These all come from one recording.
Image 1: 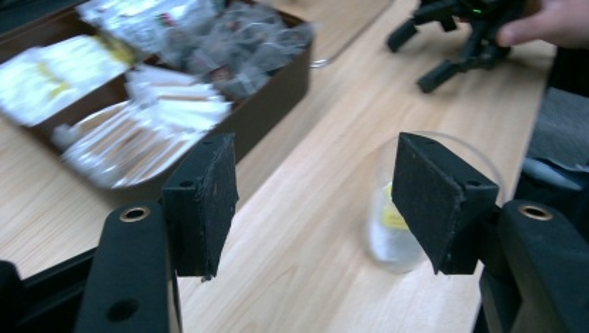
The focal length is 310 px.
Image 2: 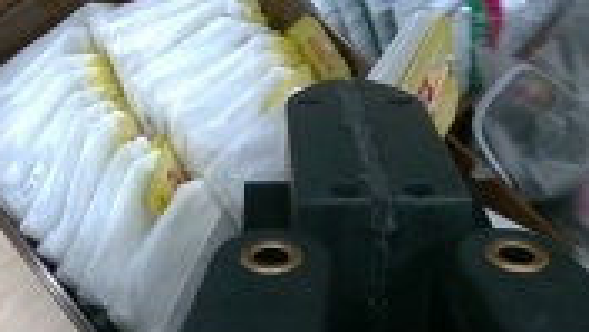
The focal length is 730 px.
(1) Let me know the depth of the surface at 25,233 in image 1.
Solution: 25 centimeters
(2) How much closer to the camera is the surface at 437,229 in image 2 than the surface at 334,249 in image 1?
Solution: 16 centimeters
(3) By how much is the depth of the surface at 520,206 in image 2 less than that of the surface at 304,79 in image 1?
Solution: 9 centimeters
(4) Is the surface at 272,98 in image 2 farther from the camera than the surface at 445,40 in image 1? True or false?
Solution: false
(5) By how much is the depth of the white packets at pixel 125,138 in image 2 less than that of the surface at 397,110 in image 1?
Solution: 8 centimeters
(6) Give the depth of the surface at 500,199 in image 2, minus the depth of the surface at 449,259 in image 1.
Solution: 15 centimeters
